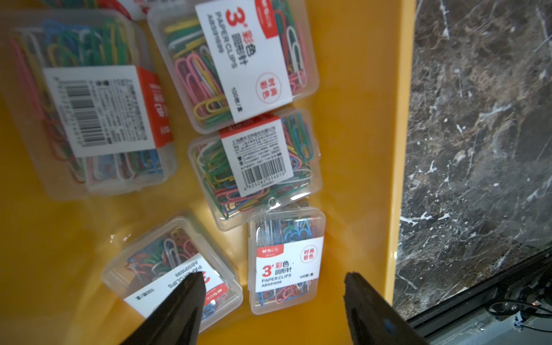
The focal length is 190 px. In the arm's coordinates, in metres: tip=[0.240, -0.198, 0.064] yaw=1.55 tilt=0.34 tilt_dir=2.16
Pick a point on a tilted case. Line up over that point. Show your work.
Tilted case: at (167, 269)
Going straight down, the gripper lands at: (262, 247)
Gap right in the picture: about -0.053 m
Gap up in the picture: about -0.003 m
Picture right, in the arm's axes = (cos(yaw), sin(yaw)) = (cos(1.55), sin(1.55)) = (0.021, 1.000)
Picture up, in the arm's axes = (-sin(yaw), cos(yaw)) = (-1.000, 0.021)
Move = gap right * picture right + gap up * picture up = -0.053 * (0.021, 1.000) + (-0.003) * (-1.000, 0.021) = (0.002, -0.053) m
Target = tip + move = (0.240, -0.198) + (0.002, -0.053) = (0.242, -0.251) m
Length of the move = sqrt(0.002^2 + (-0.053)^2) = 0.053 m
Lined up to begin with (within 0.02 m)? 0.053 >= 0.02, so no
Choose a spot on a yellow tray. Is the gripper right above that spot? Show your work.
Yellow tray: at (373, 134)
Going straight down, the gripper lands at: (262, 247)
Gap right in the picture: about 0.046 m
Gap up in the picture: about 0.066 m
Picture right, in the arm's axes = (cos(yaw), sin(yaw)) = (cos(1.55), sin(1.55)) = (0.021, 1.000)
Picture up, in the arm's axes = (-sin(yaw), cos(yaw)) = (-1.000, 0.021)
Move = gap right * picture right + gap up * picture up = 0.046 * (0.021, 1.000) + 0.066 * (-1.000, 0.021) = (-0.065, 0.047) m
Target = tip + move = (0.240, -0.198) + (-0.065, 0.047) = (0.175, -0.151) m
Length of the move = sqrt((-0.065)^2 + 0.047^2) = 0.080 m
Lined up (within 0.02 m)? 0.080 >= 0.02, so no
